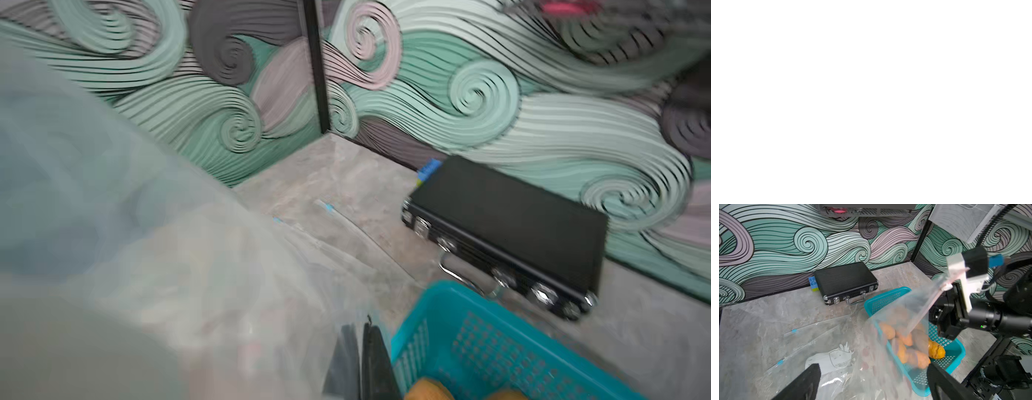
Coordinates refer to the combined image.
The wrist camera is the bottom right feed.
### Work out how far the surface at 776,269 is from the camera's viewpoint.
Roughly 50.5 cm.

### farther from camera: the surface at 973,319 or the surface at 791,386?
The surface at 973,319.

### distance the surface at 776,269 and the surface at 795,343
Roughly 33.9 cm.

